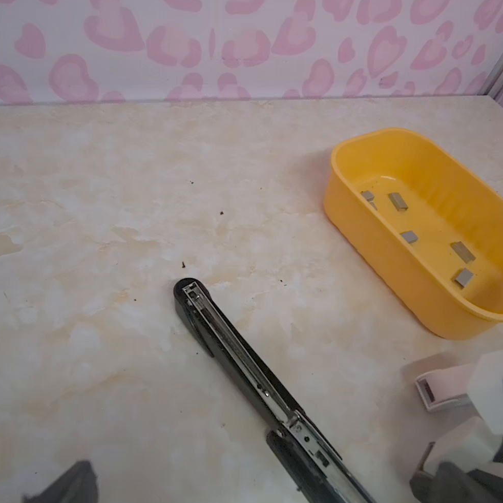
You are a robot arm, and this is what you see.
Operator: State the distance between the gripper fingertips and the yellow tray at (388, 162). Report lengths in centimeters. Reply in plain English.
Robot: Distance from the claw tips to the yellow tray is estimated at 44.6 centimetres.
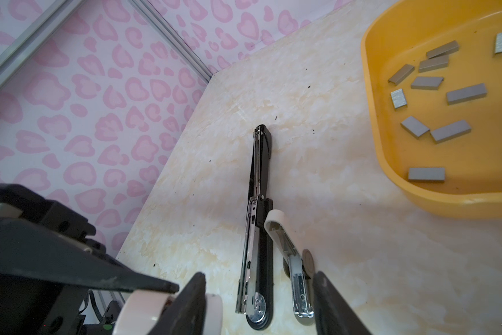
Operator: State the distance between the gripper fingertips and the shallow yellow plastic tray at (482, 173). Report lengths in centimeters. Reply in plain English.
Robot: Distance from the claw tips to the shallow yellow plastic tray is estimated at 21.4 centimetres.
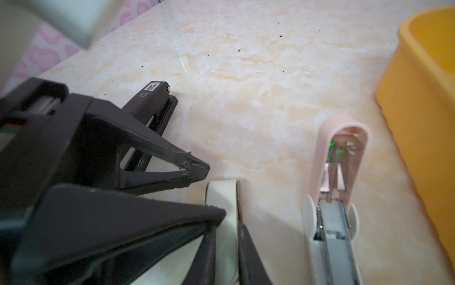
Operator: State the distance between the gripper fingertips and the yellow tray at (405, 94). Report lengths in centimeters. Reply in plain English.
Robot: Distance from the claw tips to the yellow tray is estimated at 17.5 centimetres.
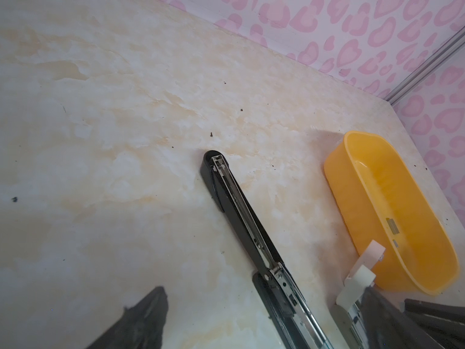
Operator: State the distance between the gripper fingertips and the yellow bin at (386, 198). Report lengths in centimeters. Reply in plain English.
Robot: Distance from the claw tips to the yellow bin is estimated at 41.3 centimetres.
